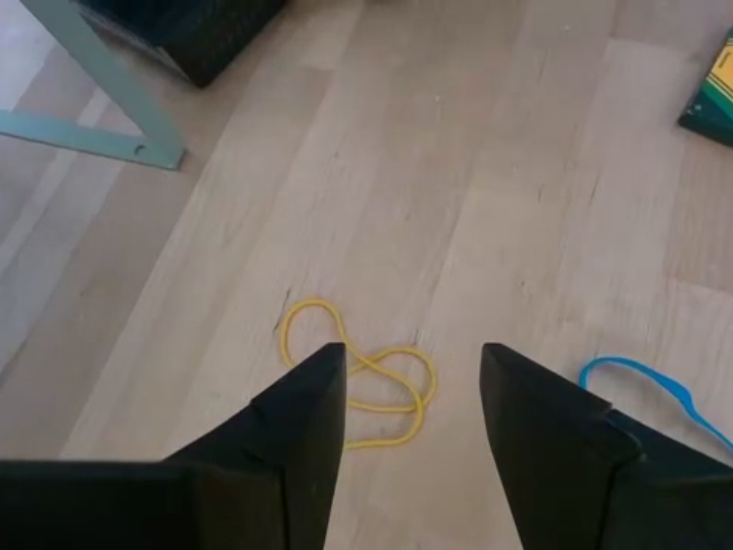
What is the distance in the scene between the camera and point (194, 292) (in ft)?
0.807

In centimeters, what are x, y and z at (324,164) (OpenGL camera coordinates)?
(-2.3, 5.9, -26.3)

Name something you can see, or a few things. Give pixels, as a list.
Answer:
- yellow rubber band (361, 381)

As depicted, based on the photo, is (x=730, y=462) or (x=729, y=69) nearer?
(x=730, y=462)

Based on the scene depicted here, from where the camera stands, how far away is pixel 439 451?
0.207m

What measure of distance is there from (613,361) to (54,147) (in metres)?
0.322

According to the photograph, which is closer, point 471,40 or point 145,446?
point 145,446

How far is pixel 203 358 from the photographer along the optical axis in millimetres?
233

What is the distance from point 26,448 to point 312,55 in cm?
25.3

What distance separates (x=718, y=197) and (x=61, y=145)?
0.352 meters

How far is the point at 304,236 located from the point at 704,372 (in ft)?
0.617

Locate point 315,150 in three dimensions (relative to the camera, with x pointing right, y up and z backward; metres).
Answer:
(-0.028, 0.067, -0.266)

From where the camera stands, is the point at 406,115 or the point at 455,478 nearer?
the point at 455,478

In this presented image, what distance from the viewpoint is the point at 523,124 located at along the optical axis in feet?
0.841

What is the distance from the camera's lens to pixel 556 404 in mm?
75

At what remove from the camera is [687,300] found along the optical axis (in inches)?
8.49

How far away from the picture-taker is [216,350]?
23.4 cm

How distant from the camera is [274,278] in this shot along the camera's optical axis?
24.3cm
